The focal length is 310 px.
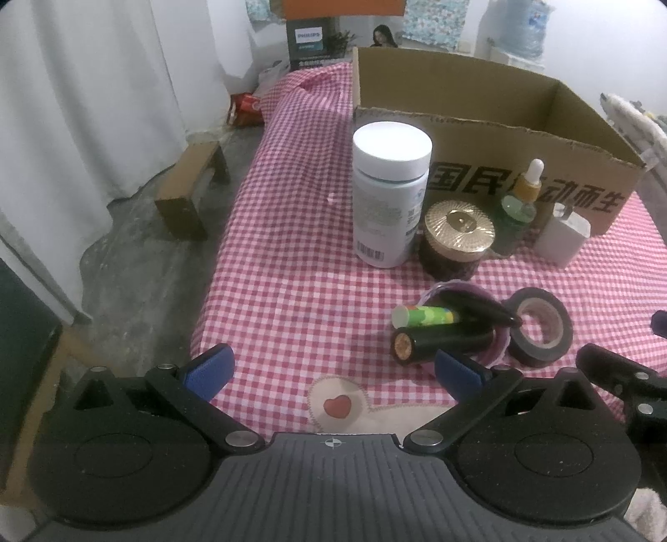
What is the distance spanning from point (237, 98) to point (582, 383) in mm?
1524

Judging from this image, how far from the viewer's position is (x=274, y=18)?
124.8cm

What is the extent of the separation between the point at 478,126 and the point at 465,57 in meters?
0.220

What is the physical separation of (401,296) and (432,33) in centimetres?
180.5

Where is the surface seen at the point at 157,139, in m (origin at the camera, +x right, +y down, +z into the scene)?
(-0.717, -0.550, 1.025)

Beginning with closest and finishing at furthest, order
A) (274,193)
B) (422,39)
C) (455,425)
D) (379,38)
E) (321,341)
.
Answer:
(455,425) < (321,341) < (274,193) < (379,38) < (422,39)

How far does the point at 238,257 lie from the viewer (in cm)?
26.5

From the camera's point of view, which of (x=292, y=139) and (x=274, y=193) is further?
(x=292, y=139)

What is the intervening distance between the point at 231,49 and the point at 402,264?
4.840 ft

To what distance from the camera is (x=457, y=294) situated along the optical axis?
0.200 m

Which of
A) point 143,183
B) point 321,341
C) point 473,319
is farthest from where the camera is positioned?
point 143,183

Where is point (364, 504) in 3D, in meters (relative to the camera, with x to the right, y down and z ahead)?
(0.005, 0.040, 0.044)

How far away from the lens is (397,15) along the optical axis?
0.817 metres

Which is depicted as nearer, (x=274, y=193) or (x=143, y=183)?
(x=274, y=193)

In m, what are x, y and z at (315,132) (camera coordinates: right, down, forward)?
(-0.026, -0.188, 0.379)

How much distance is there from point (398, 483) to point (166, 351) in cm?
80.9

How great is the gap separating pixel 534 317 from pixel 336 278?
16.9cm

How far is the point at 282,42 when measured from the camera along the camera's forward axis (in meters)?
1.378

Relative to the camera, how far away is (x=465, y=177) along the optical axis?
0.233m

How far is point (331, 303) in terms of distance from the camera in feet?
0.772

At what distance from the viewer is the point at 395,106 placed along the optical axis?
1.244 feet

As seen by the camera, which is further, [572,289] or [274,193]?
[274,193]

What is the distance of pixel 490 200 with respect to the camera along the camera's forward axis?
0.251m
